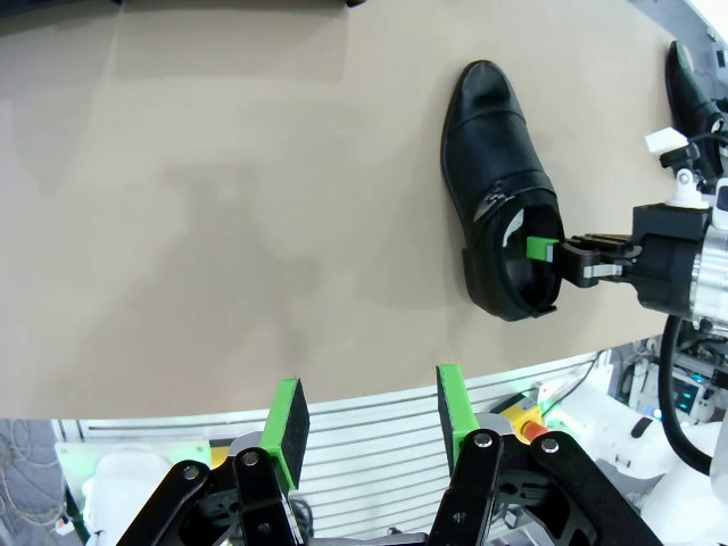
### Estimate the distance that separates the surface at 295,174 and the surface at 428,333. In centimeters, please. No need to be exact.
22cm.

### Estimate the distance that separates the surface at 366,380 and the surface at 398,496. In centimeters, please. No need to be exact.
36cm.

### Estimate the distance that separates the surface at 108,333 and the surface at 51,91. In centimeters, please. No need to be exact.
23cm.

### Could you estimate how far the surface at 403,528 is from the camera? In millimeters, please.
692mm.

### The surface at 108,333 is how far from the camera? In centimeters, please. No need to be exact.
33cm.

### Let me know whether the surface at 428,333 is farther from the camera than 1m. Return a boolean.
False

